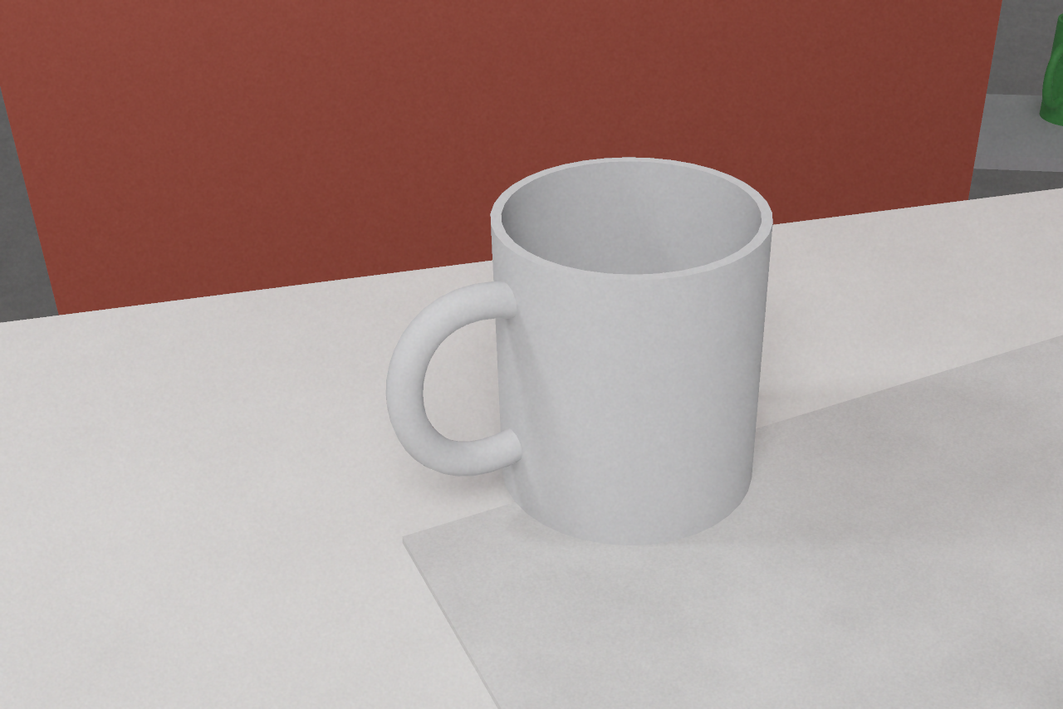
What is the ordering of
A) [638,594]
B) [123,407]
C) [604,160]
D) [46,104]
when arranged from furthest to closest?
[46,104]
[123,407]
[604,160]
[638,594]

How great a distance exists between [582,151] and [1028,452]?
1.315 feet

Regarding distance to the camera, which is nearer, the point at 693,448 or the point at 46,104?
the point at 693,448

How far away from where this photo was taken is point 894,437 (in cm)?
40.3

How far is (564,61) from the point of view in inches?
28.11

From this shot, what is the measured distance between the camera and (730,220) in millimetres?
371

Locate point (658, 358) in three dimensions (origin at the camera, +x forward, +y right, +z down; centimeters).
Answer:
(32.9, 3.3, 0.1)

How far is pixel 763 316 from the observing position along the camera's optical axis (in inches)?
13.91

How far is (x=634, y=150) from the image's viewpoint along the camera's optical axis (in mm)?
752

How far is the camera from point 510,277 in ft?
1.109

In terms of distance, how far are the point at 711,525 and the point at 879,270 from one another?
0.590ft

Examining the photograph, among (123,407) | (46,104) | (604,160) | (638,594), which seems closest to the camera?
(638,594)

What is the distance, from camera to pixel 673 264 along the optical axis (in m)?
0.394

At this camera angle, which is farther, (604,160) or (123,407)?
(123,407)

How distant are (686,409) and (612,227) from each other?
0.249 feet

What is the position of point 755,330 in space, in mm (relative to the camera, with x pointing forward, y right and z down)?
(347, 61, -6)

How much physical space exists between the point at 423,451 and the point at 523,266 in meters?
0.059

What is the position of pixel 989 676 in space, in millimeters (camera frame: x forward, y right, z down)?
(317, 114, 80)

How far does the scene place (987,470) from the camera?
388mm

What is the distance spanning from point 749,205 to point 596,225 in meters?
0.052

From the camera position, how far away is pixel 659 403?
337mm

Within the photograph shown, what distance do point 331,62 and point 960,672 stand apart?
487 mm
